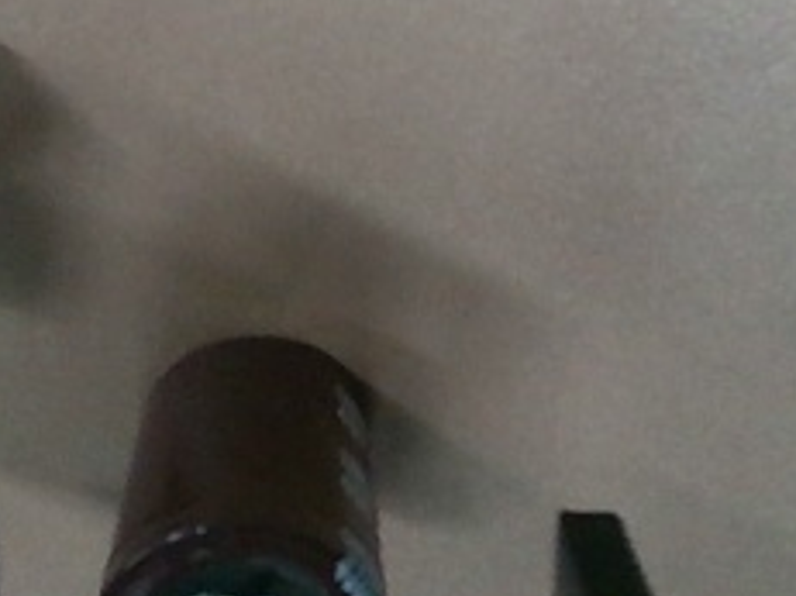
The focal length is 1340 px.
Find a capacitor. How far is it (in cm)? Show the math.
Pixel: (246, 563)
Opposite edges: (118, 523), (389, 591)
Size in the image = √((389 − 118)² + (591 − 523)²) = 279 px
Physical size ≈ 2.7 cm
Depth = focal length × physical size / size in the image = 1340 × 2.7 / 279 = 13.0 cm
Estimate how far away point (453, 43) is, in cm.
15.4
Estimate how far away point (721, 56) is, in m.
0.155
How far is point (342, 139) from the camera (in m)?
0.157
